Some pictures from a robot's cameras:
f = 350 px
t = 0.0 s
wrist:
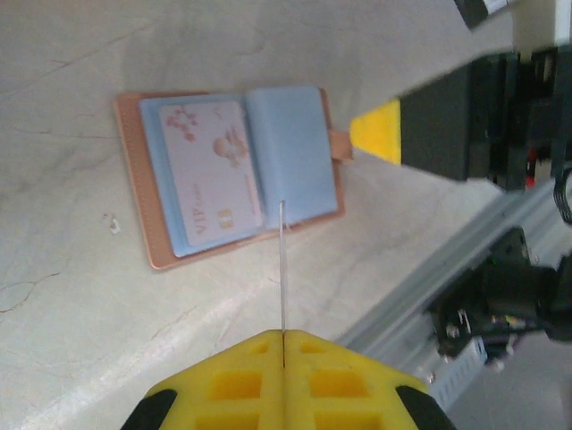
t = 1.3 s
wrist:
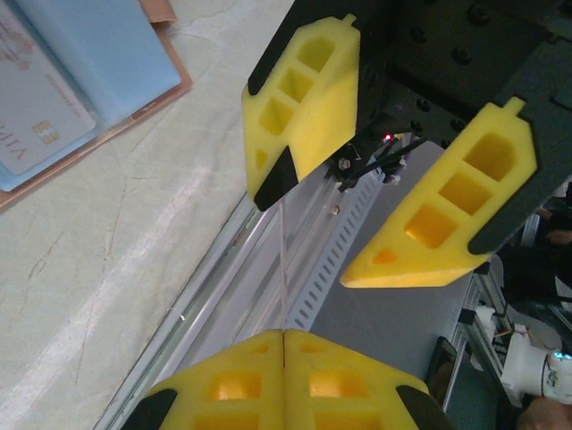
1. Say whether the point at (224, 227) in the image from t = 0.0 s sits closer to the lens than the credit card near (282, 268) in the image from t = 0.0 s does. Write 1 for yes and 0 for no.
1
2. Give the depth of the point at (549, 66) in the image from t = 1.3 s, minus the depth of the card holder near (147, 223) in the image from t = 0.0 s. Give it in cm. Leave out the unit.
-12.3
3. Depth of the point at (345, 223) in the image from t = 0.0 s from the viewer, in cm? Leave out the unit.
30.0
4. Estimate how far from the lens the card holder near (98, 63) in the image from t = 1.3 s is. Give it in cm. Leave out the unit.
21.4
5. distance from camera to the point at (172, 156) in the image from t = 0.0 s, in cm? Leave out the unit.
21.1
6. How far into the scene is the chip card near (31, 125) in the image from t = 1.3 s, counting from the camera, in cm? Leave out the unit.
19.5
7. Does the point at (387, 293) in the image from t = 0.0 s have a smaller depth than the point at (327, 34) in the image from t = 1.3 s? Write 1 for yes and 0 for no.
0
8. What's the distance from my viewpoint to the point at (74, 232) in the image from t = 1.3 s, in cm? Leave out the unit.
22.2
